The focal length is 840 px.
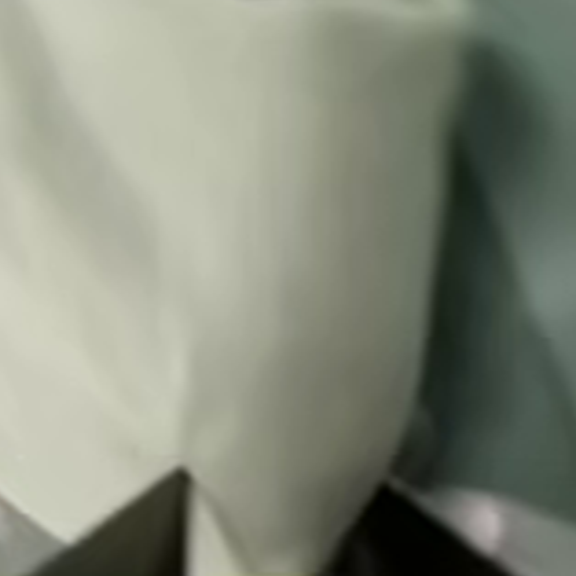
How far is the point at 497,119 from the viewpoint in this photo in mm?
109

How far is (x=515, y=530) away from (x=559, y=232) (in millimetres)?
62

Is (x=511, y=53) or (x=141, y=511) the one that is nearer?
(x=511, y=53)

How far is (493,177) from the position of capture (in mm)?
113

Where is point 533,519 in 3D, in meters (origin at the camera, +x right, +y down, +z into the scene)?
(0.042, 0.039, 0.143)

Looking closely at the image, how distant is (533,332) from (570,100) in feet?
0.116

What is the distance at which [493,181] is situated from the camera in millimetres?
114

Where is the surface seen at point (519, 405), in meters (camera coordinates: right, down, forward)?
(0.036, 0.018, 0.132)

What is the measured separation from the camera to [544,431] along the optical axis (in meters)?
0.131

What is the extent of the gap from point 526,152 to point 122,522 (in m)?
0.096

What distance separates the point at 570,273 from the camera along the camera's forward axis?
111 millimetres

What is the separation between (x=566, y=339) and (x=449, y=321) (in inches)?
0.87

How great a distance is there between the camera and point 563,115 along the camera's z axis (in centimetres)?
10.2

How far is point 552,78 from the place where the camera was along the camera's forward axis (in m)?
0.100

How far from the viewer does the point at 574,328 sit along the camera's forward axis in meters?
0.115

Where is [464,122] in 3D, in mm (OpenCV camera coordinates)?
(23, -22, 114)

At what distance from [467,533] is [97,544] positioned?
6.9 cm

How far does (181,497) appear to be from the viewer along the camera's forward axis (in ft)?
0.563

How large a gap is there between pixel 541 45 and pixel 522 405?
57 millimetres
